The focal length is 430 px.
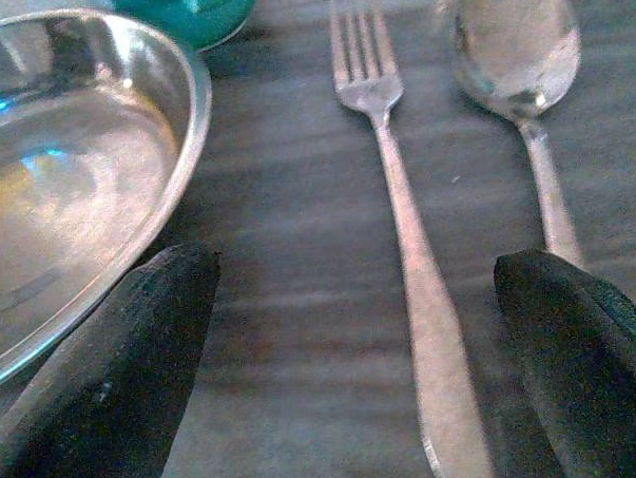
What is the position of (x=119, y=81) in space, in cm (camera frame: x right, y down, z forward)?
(-7.3, -5.8, 15.7)

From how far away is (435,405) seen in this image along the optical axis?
0.09m

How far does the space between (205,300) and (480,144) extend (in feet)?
0.32

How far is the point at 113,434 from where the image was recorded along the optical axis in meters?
0.06

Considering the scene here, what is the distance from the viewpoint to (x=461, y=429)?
91 mm

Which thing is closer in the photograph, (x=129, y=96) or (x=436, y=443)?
(x=436, y=443)

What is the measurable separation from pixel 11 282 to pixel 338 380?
105mm

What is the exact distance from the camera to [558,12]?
14.0 centimetres

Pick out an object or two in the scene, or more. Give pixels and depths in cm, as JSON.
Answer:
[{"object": "fork", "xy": [405, 240], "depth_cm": 11.6}]

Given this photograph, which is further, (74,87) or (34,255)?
(74,87)

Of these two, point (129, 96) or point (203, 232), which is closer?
point (203, 232)

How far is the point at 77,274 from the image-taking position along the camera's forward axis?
12.8cm

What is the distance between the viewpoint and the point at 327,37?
0.18 metres

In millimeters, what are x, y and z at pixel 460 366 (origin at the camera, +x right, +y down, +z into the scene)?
(33, 29, 98)

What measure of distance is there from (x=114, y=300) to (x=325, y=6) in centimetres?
16.8

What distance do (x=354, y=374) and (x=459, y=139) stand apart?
3.22 inches

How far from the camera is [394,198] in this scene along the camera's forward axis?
124 mm

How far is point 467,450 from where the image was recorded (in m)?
0.09
